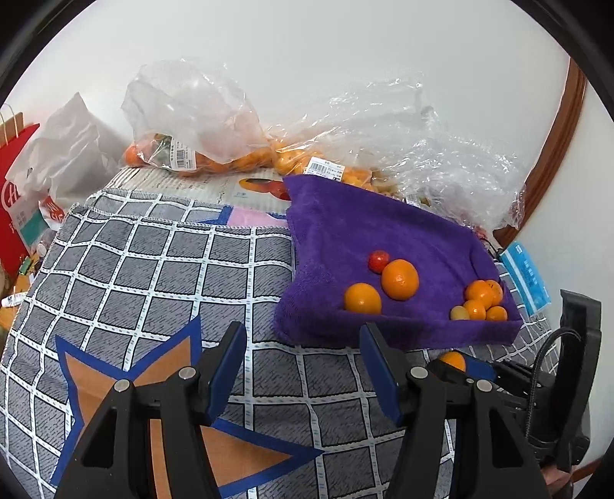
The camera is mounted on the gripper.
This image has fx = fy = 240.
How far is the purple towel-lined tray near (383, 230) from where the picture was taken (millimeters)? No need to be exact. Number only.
316
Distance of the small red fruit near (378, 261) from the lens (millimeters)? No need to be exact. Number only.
238
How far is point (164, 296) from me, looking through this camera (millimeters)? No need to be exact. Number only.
165
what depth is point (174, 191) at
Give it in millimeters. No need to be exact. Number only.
252
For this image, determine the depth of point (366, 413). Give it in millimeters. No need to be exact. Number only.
144
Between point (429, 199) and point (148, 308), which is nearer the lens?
point (148, 308)
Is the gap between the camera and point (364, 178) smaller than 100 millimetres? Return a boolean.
False
